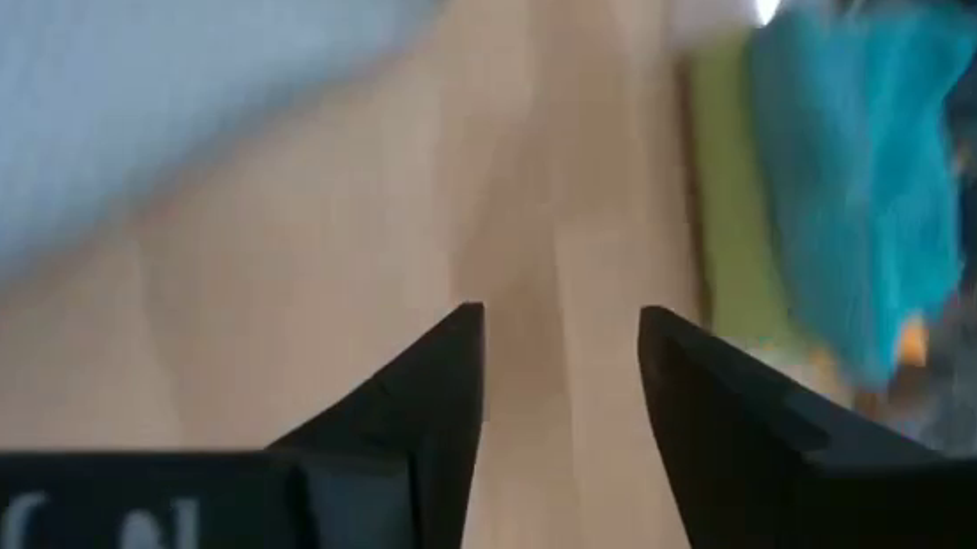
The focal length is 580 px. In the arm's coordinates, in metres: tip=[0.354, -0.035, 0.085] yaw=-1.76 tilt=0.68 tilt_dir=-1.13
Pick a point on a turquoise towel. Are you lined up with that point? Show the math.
Turquoise towel: pixel (839, 222)
Spot straight below the gripper: (383, 289)
Error right in the picture ≈ 0.157 m
Error up in the picture ≈ 0.025 m
Picture right, in the arm's axes = (cos(yaw), sin(yaw)) = (cos(-1.76), sin(-1.76)) = (-0.188, -0.982)
Picture up, in the arm's axes = (-sin(yaw), cos(yaw)) = (0.982, -0.188)
Move = error right * picture right + error up * picture up = 0.157 * (-0.188, -0.982) + 0.025 * (0.982, -0.188) = (-0.005, -0.159) m
New position = tip + move = (0.354, -0.035) + (-0.005, -0.159) = (0.349, -0.194) m
Length of the move = sqrt((-0.005)^2 + (-0.159)^2) = 0.159 m
Lined up (within 0.02 m)? 0.159 >= 0.02, so no
